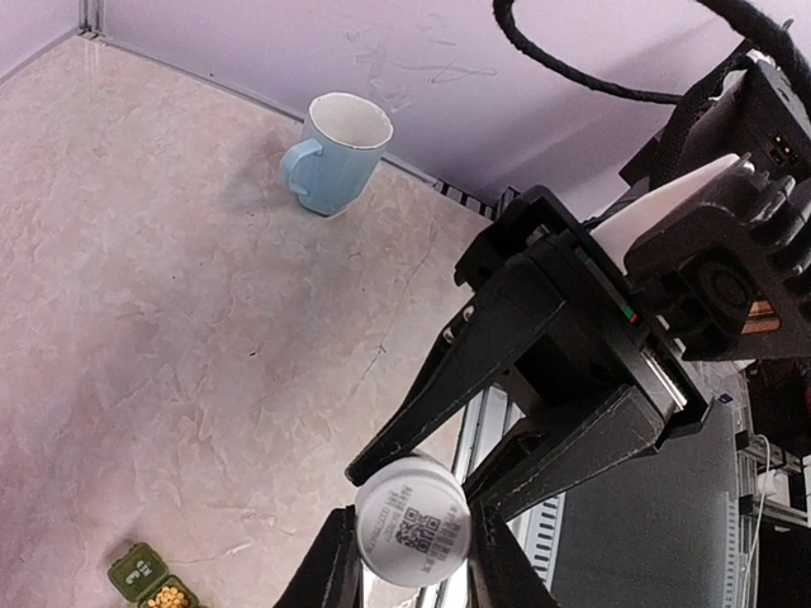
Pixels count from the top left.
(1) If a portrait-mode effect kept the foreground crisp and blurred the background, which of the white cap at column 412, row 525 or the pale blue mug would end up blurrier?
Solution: the pale blue mug
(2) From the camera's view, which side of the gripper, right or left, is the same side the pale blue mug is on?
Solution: left
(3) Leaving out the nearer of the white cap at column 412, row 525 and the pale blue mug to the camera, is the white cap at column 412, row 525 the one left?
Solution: no
